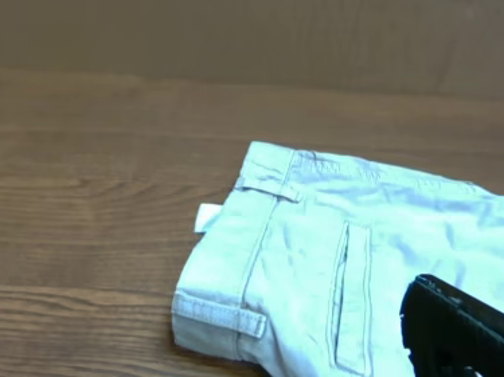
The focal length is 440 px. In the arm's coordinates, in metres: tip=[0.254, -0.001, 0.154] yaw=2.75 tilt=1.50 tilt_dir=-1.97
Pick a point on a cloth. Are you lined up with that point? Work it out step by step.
Cloth: pixel (335, 224)
Spot straight below the gripper: below the image
Offset right in the image ≈ 0.113 m
Offset up in the image ≈ 0.181 m
Image right, in the arm's axes = (cos(yaw), sin(yaw)) = (cos(2.75), sin(2.75)) = (-0.924, 0.382)
Image up, in the arm's axes = (-sin(yaw), cos(yaw)) = (-0.382, -0.924)
Move = offset right × image right + offset up × image up = 0.113 × (-0.924, 0.382) + 0.181 × (-0.382, -0.924) = (-0.174, -0.124) m
Target = tip + move = (0.254, -0.001) + (-0.174, -0.124) = (0.080, -0.125) m
Length of the move = √((-0.174)² + (-0.124)²) = 0.214 m
Lined up (within 0.02 m)? 0.214 ≥ 0.02, so no
